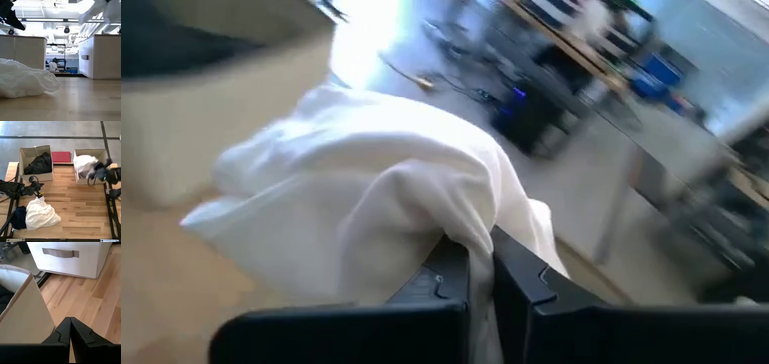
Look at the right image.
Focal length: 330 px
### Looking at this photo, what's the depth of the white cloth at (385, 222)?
About 99 mm.

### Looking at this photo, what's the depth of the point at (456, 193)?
About 93 mm.

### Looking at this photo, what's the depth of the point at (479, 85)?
About 3261 mm.

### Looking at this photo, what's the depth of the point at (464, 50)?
About 3402 mm.

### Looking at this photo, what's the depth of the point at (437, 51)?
About 3327 mm.

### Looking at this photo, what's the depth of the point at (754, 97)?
About 3432 mm.

